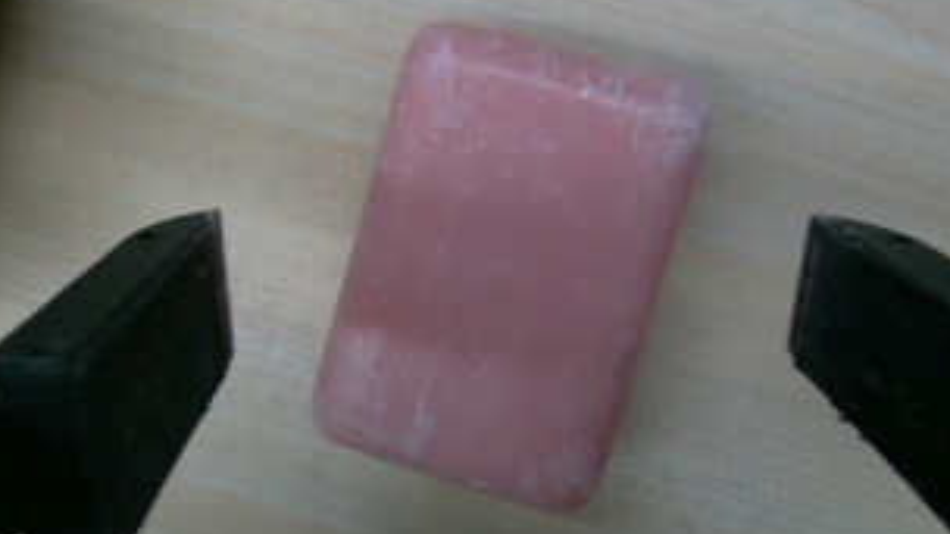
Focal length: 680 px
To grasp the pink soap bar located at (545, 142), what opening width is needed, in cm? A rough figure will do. 5
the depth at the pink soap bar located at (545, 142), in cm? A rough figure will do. 11
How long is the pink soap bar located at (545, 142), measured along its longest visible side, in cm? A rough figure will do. 7
